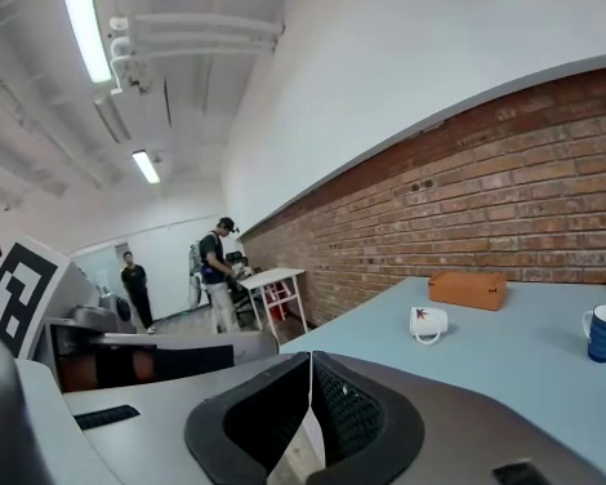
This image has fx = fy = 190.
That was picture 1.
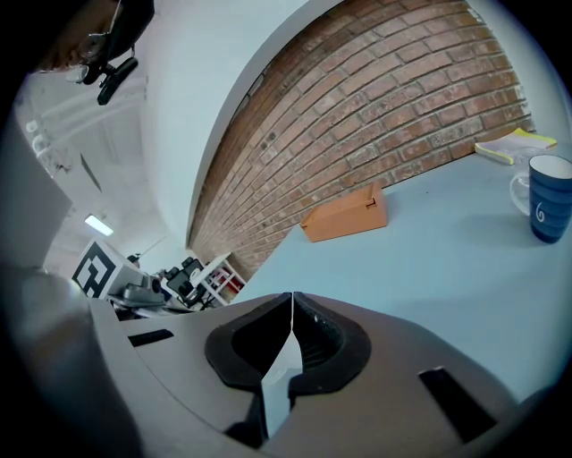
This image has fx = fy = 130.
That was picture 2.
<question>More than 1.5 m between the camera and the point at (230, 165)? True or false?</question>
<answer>False.</answer>
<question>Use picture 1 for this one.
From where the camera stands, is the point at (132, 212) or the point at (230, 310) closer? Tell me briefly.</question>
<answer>The point at (230, 310) is closer.</answer>
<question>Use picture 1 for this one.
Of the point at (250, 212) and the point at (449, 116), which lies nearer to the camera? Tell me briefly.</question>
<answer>The point at (449, 116) sits closer.</answer>
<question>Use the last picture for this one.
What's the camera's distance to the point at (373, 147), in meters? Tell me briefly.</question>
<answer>About 0.38 m.</answer>
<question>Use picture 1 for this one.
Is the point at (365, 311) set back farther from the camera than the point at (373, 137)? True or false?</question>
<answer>False.</answer>
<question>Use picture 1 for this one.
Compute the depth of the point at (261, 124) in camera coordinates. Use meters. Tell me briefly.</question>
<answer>1.86 m.</answer>
